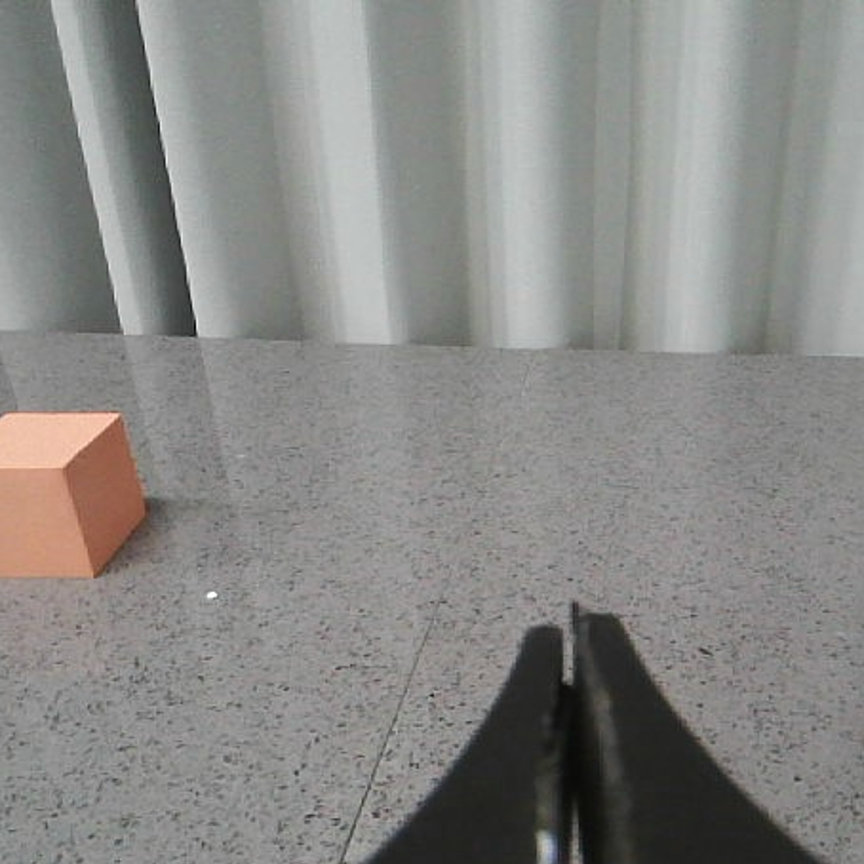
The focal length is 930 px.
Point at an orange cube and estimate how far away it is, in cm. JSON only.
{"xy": [50, 499], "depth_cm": 44.0}
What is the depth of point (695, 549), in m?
0.477
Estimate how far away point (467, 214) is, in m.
0.730
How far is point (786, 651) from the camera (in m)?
0.405
